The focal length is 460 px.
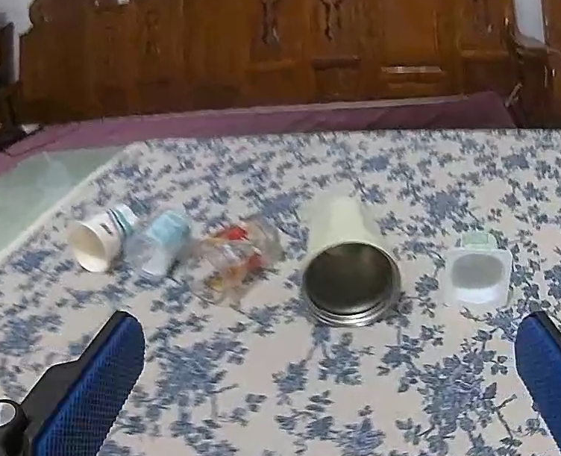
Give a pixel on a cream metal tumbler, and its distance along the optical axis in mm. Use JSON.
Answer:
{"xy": [348, 260], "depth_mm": 443}

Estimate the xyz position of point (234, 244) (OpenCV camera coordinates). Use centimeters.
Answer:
(-4.8, 1.7, 47.8)

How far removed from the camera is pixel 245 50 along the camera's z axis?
1534 mm

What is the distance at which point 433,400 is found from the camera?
333mm

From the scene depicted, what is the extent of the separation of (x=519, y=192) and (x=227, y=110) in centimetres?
118.5

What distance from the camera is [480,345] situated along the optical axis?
14.50 inches

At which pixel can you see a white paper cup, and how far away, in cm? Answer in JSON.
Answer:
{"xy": [100, 238], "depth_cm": 54.4}

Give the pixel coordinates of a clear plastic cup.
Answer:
(161, 242)

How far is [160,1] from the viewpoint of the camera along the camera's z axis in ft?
5.18

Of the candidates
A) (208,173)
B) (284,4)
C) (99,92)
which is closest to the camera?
(208,173)

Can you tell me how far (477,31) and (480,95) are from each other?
0.706ft

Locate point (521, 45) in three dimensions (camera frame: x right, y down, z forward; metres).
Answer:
(0.632, -0.478, 1.023)

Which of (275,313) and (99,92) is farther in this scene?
(99,92)

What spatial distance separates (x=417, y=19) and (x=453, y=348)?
4.121 feet

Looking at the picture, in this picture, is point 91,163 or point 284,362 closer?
point 284,362

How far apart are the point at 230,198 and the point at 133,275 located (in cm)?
20.9

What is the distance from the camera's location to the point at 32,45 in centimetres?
183.7

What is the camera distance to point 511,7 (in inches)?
47.52

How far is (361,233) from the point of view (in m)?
0.40

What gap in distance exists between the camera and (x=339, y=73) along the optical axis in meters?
1.45

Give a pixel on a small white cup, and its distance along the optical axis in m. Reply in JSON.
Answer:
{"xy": [477, 270], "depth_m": 0.396}
